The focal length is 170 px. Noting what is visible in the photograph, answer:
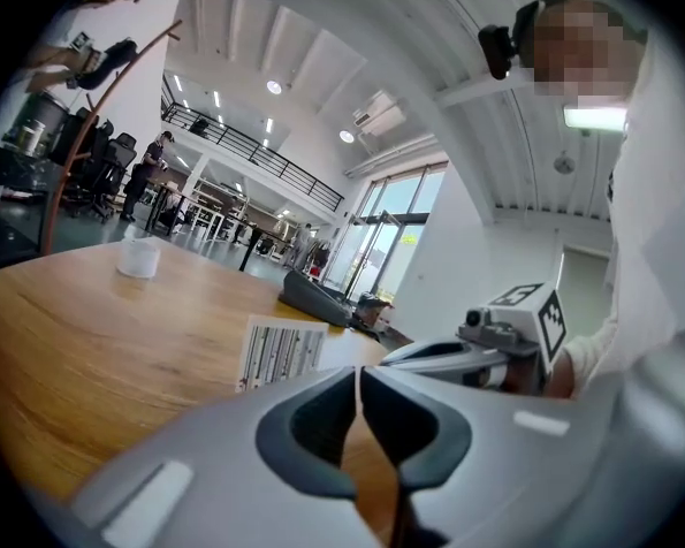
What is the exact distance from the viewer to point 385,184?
5.230m

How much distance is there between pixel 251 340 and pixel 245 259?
1856mm

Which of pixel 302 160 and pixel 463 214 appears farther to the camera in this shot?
pixel 302 160

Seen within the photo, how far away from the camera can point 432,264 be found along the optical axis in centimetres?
278.9

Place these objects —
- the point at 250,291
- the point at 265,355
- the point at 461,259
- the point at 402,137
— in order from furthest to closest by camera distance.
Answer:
the point at 402,137 > the point at 461,259 > the point at 250,291 > the point at 265,355

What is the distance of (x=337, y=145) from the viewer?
528.7 cm

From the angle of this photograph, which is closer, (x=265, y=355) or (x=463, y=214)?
(x=265, y=355)

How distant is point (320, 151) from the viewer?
17.251ft

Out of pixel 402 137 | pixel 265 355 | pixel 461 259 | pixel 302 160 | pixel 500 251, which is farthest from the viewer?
pixel 302 160

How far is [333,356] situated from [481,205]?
273.4 cm

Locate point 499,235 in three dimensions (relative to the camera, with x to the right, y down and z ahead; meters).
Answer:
(2.281, -0.595, 1.980)

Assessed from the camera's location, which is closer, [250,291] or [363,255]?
[250,291]

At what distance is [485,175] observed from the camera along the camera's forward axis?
1.644 meters

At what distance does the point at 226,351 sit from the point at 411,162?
5.418 meters

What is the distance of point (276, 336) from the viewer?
14.7 centimetres

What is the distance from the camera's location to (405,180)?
4602 mm

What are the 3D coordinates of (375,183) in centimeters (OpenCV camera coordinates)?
(113.1, -316.6, 563.6)

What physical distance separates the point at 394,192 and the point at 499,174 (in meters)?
3.519

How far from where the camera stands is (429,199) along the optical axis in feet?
12.128

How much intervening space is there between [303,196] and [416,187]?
3.593m

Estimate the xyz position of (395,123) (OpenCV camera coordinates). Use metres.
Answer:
(1.312, -3.940, 3.626)

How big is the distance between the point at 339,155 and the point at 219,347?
6838mm

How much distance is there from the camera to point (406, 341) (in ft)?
8.646
